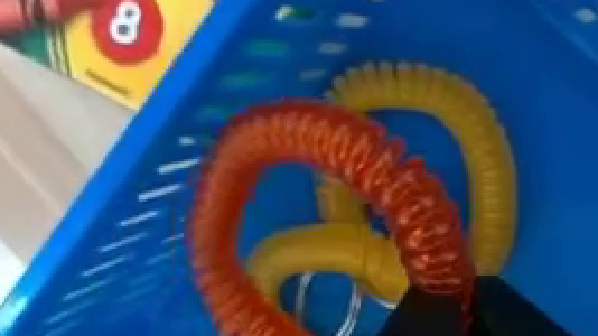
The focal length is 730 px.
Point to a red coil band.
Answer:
[218,240]

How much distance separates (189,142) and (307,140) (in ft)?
0.088

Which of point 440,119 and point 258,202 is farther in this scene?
point 258,202

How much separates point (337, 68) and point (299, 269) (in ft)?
0.146

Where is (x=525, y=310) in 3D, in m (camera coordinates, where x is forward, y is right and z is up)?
(0.088, 0.028, -0.018)

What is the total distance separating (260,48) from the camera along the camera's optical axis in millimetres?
119

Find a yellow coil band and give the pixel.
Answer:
(455, 142)

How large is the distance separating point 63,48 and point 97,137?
25mm

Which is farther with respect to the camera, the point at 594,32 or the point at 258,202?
the point at 258,202

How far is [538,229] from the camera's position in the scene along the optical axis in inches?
6.06

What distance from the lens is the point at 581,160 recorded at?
5.79 inches

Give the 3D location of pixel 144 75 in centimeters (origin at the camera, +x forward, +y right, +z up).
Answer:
(16.8, -3.4, 2.1)

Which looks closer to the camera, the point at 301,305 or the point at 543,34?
the point at 543,34

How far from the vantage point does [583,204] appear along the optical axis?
0.149 meters

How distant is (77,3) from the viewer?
16.8 centimetres

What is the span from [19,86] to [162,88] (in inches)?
3.65

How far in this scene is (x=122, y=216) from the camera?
0.131 meters

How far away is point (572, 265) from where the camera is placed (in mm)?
153

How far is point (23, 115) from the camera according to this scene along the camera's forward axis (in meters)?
0.193
